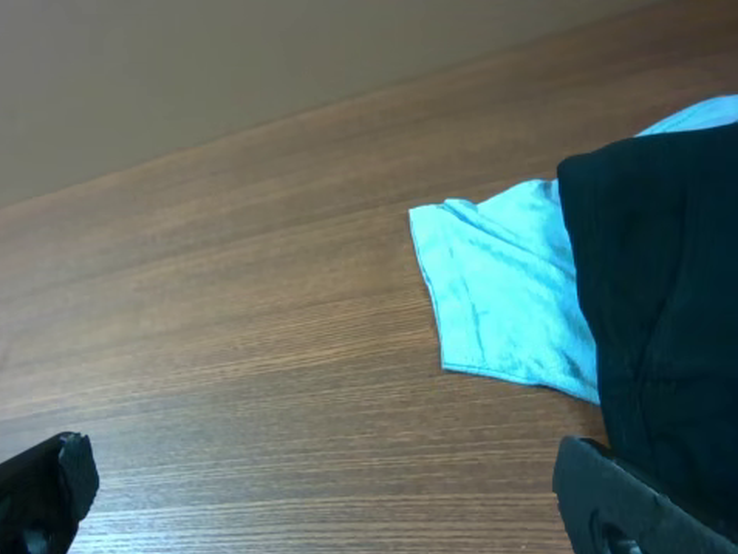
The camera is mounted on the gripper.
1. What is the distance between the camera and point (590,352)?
Its depth is about 0.262 m.
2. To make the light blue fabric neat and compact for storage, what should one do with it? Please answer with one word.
Fold
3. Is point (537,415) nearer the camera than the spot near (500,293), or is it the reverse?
Point (537,415) is nearer.
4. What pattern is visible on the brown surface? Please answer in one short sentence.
The brown surface has a streaked wood-grain pattern.
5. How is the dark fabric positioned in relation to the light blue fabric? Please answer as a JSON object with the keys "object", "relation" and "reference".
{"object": "dark fabric", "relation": "on", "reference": "light blue fabric"}
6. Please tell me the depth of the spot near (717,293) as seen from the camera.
0.239 m from the camera.
